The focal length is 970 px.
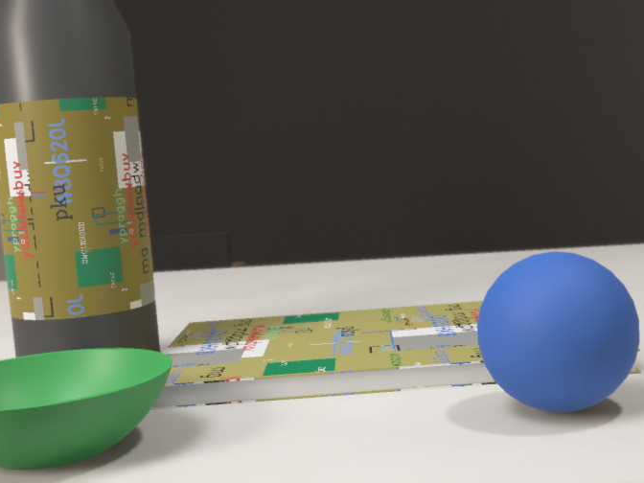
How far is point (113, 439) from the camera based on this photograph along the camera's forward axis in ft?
1.268

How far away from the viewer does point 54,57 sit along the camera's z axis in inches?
19.05

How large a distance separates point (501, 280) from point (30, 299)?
246 millimetres

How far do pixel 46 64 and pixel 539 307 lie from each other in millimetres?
271

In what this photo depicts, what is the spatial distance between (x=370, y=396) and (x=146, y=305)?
141mm

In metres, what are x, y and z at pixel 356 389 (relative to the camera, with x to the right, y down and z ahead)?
(0.016, 0.070, 0.457)

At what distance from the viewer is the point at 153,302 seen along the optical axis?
53.2 cm

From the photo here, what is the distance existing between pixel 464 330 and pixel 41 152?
239mm

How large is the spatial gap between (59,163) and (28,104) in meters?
0.032

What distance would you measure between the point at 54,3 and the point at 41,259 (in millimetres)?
128

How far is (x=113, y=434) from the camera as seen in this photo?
1.255ft

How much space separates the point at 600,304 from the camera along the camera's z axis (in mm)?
372

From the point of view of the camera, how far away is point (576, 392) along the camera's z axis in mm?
375

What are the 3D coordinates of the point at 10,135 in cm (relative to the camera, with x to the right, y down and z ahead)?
(-15.6, -5.3, 49.2)

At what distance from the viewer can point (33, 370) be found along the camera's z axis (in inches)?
17.63

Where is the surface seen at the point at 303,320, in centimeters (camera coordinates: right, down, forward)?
(-1.1, 4.9, 59.5)

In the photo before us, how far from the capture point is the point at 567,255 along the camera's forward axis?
391mm

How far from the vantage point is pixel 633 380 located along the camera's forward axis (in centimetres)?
43.8
